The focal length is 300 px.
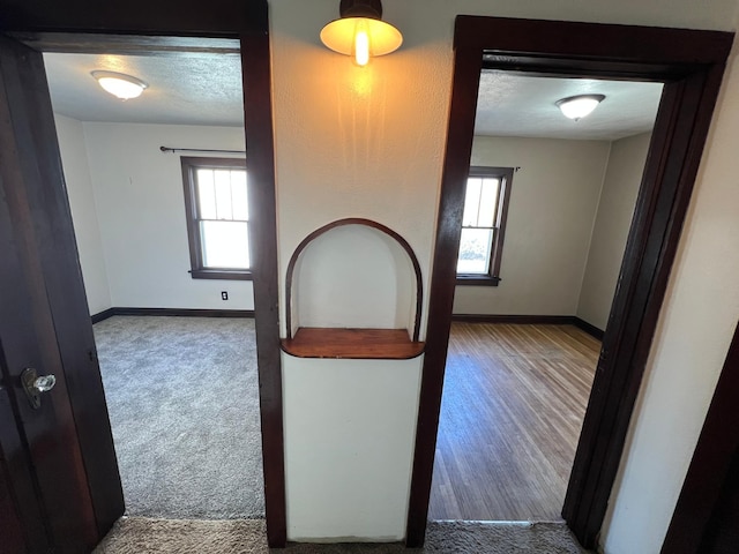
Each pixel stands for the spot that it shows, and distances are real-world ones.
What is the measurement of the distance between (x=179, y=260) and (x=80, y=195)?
1190mm

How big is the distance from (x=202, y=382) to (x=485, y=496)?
2.29 m

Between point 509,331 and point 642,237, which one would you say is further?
point 509,331

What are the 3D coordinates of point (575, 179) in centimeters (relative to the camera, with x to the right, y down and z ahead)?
(257, -122, 374)

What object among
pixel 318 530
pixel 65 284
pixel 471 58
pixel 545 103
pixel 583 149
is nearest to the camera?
pixel 471 58

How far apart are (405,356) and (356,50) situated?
982 mm

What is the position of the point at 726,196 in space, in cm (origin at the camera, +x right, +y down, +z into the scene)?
(113, -25, 95)

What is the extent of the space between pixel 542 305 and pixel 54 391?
4.65 meters

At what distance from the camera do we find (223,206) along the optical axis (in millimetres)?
3768

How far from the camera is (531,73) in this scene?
3.39ft

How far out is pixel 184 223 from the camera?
3703 millimetres

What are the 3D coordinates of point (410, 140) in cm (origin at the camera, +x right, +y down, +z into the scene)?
(14, -46, 100)

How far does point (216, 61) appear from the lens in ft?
5.85

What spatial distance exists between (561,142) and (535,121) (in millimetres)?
966

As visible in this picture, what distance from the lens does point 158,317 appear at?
3893 millimetres

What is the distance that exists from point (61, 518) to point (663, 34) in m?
2.67

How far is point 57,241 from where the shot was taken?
111 centimetres

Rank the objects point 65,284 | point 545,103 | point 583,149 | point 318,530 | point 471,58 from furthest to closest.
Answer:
point 583,149, point 545,103, point 318,530, point 65,284, point 471,58

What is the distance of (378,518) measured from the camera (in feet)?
4.45

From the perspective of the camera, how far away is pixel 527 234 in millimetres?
3912

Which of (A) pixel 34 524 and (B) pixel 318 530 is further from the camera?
(B) pixel 318 530

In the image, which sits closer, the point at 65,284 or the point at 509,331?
the point at 65,284

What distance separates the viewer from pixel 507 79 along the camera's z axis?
1979mm
